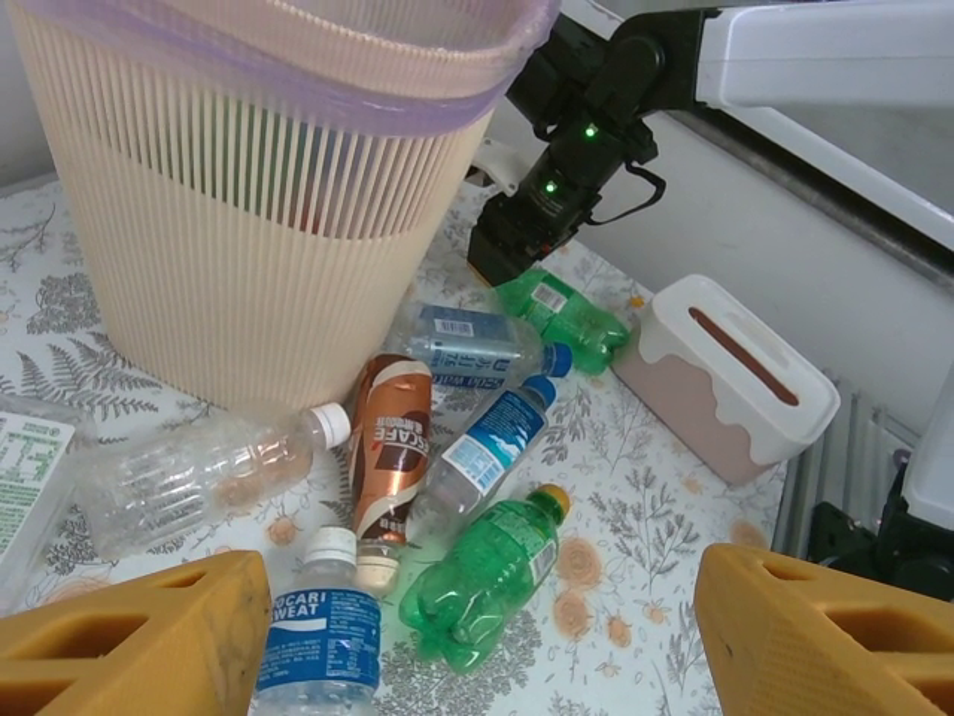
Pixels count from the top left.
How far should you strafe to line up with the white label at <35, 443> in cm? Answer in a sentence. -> Measured left/right from the fingertips, the white label at <35, 443> sits 25 centimeters to the left.
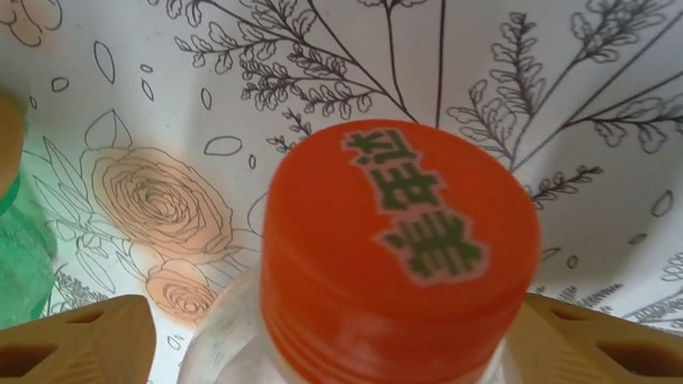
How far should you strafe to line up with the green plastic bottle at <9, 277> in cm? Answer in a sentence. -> Measured left/right from the fingertips, the green plastic bottle at <9, 277> sits 8 centimeters to the left.
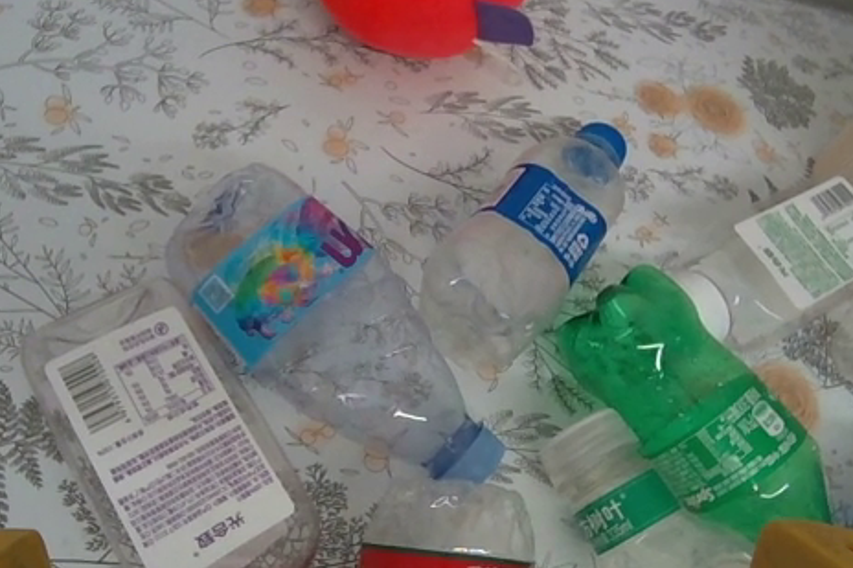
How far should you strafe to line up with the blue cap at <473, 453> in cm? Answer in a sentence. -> Measured left/right from the fingertips, the blue cap at <473, 453> sits 3 centimeters to the right.
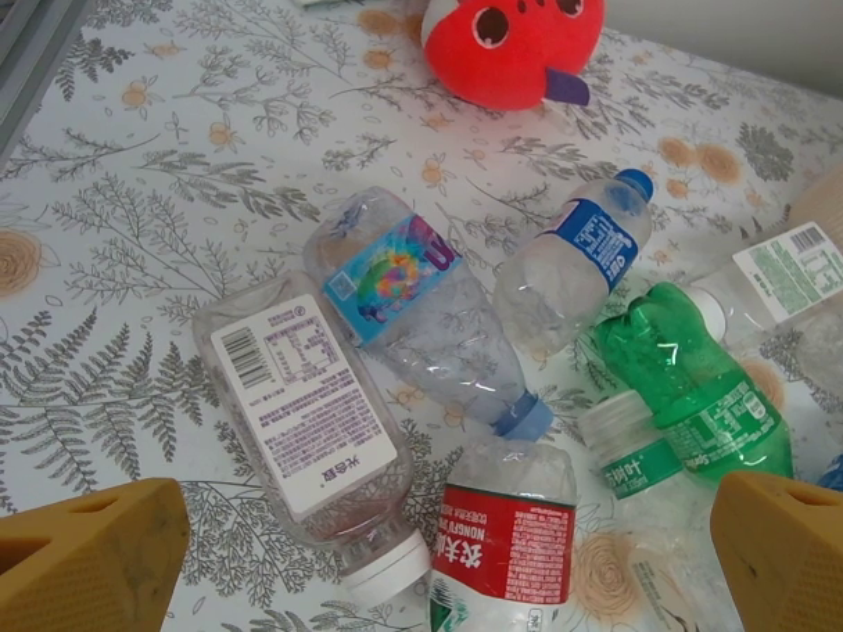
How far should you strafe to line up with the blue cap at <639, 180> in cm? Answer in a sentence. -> Measured left/right from the fingertips, the blue cap at <639, 180> sits 13 centimeters to the right.
